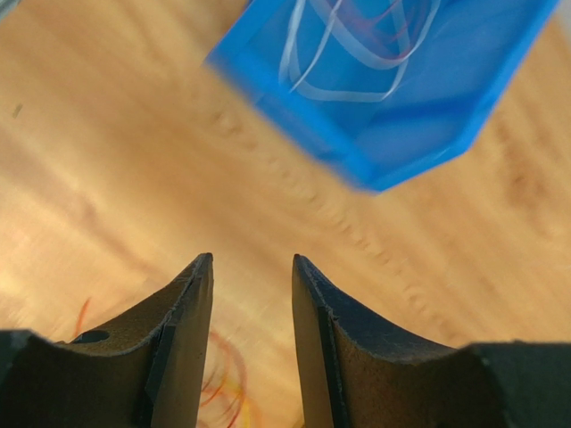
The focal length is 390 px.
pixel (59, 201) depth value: 248 mm
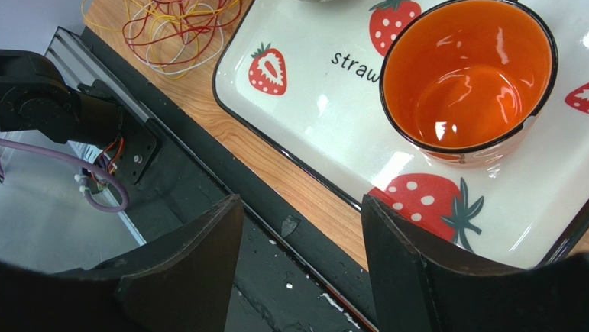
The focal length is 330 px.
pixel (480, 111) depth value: 240 mm
